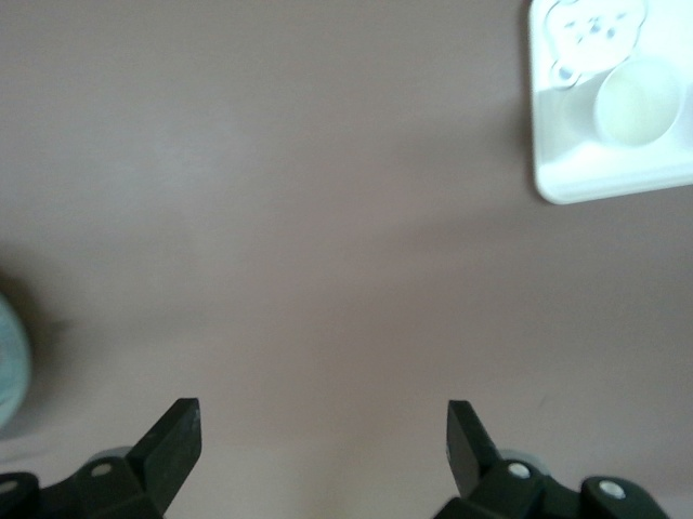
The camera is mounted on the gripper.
Q: What's the camera depth reading for the tray? I need it in inches. If it isn't there, say skip.
A: Relative to the camera, the tray sits at a depth of 17.9 inches.
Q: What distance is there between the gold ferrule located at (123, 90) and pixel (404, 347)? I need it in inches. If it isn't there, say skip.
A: skip
